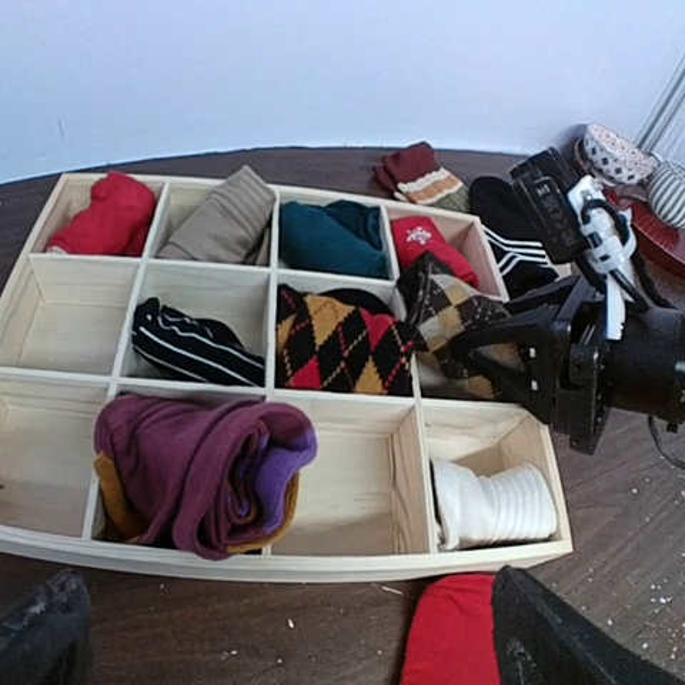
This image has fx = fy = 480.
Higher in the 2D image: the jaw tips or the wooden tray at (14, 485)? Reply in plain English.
In the 2D image, the wooden tray at (14, 485) appears higher than the jaw tips.
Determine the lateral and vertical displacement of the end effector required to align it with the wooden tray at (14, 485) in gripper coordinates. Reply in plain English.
To center the wooden tray at (14, 485) on the tool axis, the gripper moves 16.3 centimeters to the left and 8.5 centimeters down.
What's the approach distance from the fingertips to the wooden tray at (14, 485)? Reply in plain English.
The fingertips would draw level with the wooden tray at (14, 485) after a forward move of 12.4 centimeters.
